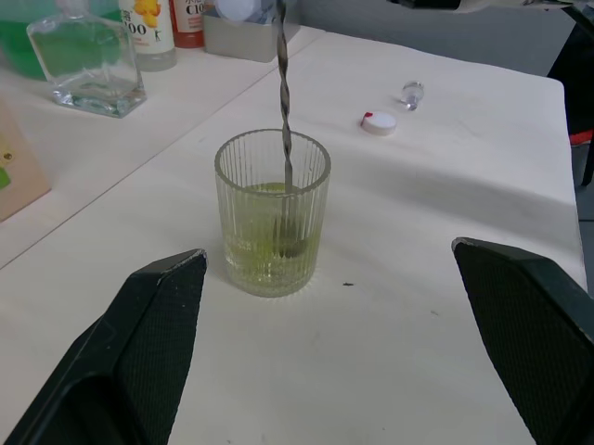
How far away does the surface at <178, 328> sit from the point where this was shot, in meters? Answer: 0.079
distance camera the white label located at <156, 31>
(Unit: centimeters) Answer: 46.5
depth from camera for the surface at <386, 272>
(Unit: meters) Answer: 0.276
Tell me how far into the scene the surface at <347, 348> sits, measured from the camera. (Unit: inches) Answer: 9.0
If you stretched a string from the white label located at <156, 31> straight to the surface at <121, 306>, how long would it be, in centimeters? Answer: 49.8
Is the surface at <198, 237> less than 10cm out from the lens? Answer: no
